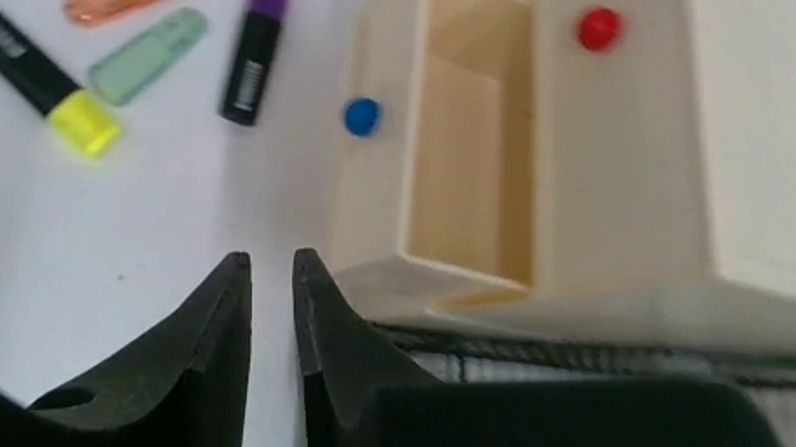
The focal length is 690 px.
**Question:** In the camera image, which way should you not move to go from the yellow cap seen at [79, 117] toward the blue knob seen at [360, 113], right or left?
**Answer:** left

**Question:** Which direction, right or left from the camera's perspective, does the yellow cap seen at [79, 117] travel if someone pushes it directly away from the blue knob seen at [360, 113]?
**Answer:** left

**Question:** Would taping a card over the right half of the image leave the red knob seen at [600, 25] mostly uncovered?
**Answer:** no

